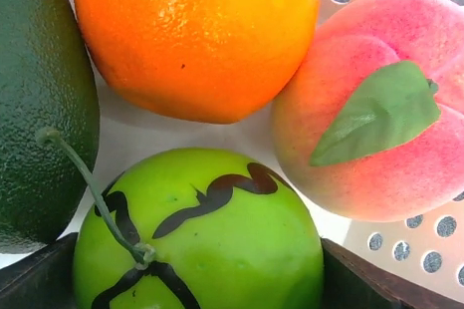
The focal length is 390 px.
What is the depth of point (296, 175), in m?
0.14
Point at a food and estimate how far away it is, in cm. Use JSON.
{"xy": [198, 41], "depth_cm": 10.1}
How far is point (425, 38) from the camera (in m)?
0.12
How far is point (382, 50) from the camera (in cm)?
11.8
